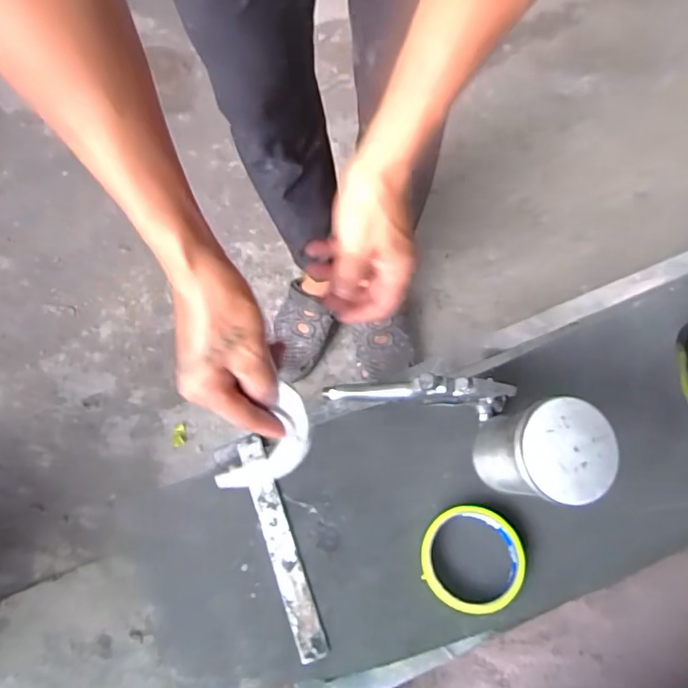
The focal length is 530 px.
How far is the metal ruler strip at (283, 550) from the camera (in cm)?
50.7
